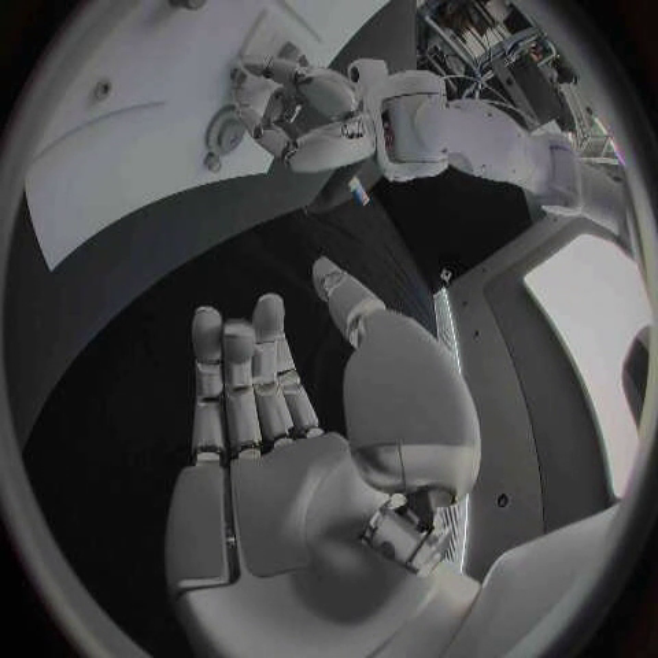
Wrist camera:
Judging by eye, pixel (213,144) is seventeen centimetres from the camera.
Judging by eye, pixel (185,162) is sixteen centimetres from the camera.
Judging by eye, pixel (215,144) is seventeen centimetres from the camera.
Judging by eye, pixel (191,191) is twenty-one centimetres from the camera.
Judging by eye, pixel (217,143) is seventeen centimetres from the camera.
